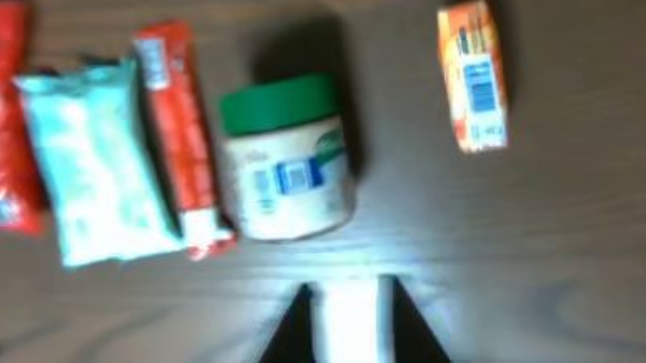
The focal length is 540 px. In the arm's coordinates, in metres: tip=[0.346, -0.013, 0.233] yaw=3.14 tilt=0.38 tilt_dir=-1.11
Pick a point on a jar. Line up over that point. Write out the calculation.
Jar: at (285, 149)
Spot straight below the gripper: (408, 145)
Error right in the image ≈ -0.060 m
Error up in the image ≈ 0.005 m
Image right, in the arm's axes = (cos(yaw), sin(yaw)) = (cos(3.14), sin(3.14)) = (-1.000, 0.002)
Image up, in the arm's axes = (-sin(yaw), cos(yaw)) = (-0.002, -1.000)
Move = error right · image right + error up · image up = -0.060 · (-1.000, 0.002) + 0.005 · (-0.002, -1.000) = (0.060, -0.005) m
Goal = tip + move = (0.346, -0.013) + (0.060, -0.005) = (0.406, -0.018) m
Length of the move = √(0.060² + (-0.005)²) = 0.060 m
Lined up before moving (within 0.02 m)? 0.060 ≥ 0.02, so no
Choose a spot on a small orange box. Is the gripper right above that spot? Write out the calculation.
Small orange box: at (470, 49)
Spot straight below the gripper: (408, 145)
Error right in the image ≈ 0.032 m
Error up in the image ≈ 0.056 m
Image right, in the arm's axes = (cos(yaw), sin(yaw)) = (cos(3.14), sin(3.14)) = (-1.000, 0.002)
Image up, in the arm's axes = (-sin(yaw), cos(yaw)) = (-0.002, -1.000)
Move = error right · image right + error up · image up = 0.032 · (-1.000, 0.002) + 0.056 · (-0.002, -1.000) = (-0.032, -0.056) m
Goal = tip + move = (0.346, -0.013) + (-0.032, -0.056) = (0.314, -0.069) m
Length of the move = √((-0.032)² + (-0.056)²) = 0.064 m
Lined up (within 0.02 m)? 0.064 ≥ 0.02, so no
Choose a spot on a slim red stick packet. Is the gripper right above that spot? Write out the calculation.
Slim red stick packet: at (163, 40)
Spot straight below the gripper: (408, 145)
Error right in the image ≈ -0.157 m
Error up in the image ≈ 0.065 m
Image right, in the arm's axes = (cos(yaw), sin(yaw)) = (cos(3.14), sin(3.14)) = (-1.000, 0.002)
Image up, in the arm's axes = (-sin(yaw), cos(yaw)) = (-0.002, -1.000)
Move = error right · image right + error up · image up = -0.157 · (-1.000, 0.002) + 0.065 · (-0.002, -1.000) = (0.157, -0.065) m
Goal = tip + move = (0.346, -0.013) + (0.157, -0.065) = (0.503, -0.078) m
Length of the move = √(0.157² + (-0.065)²) = 0.170 m
Lined up (within 0.02 m)? 0.170 ≥ 0.02, so no
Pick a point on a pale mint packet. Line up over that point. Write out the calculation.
Pale mint packet: at (82, 104)
Spot straight below the gripper: (408, 145)
Error right in the image ≈ -0.206 m
Error up in the image ≈ 0.024 m
Image right, in the arm's axes = (cos(yaw), sin(yaw)) = (cos(3.14), sin(3.14)) = (-1.000, 0.002)
Image up, in the arm's axes = (-sin(yaw), cos(yaw)) = (-0.002, -1.000)
Move = error right · image right + error up · image up = -0.206 · (-1.000, 0.002) + 0.024 · (-0.002, -1.000) = (0.206, -0.024) m
Goal = tip + move = (0.346, -0.013) + (0.206, -0.024) = (0.552, -0.037) m
Length of the move = √(0.206² + (-0.024)²) = 0.207 m
Lined up before moving (within 0.02 m)? 0.207 ≥ 0.02, so no
